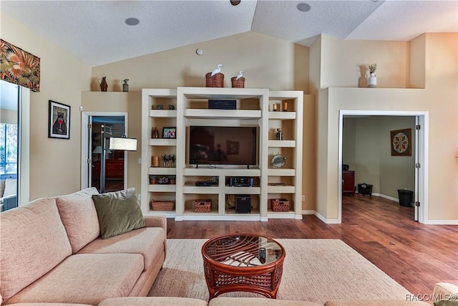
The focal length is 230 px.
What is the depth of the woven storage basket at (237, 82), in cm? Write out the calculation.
Endpoints: (231, 81), (245, 81)
True size: about 26.9 cm
Size in pixels = 245 - 231 = 14 px
Depth = focal length * true size / size in pixels = 230 * 26.9 / 14 = 441.9 cm
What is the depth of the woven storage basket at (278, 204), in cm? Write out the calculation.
Endpoints: (270, 205), (290, 205)
True size: about 39.6 cm
Size in pixels = 290 - 270 = 20 px
Depth = focal length * true size / size in pixels = 230 * 39.6 / 20 = 455.4 cm
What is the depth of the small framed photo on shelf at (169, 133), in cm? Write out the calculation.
Endpoints: (162, 132), (176, 132)
True size: about 29.2 cm
Size in pixels = 176 - 162 = 14 px
Depth = focal length * true size / size in pixels = 230 * 29.2 / 14 = 479.7 cm
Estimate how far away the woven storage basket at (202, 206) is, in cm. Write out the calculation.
Endpoints: (193, 205), (212, 205)
True size: about 35.8 cm
Size in pixels = 212 - 193 = 19 px
Depth = focal length * true size / size in pixels = 230 * 35.8 / 19 = 433.4 cm
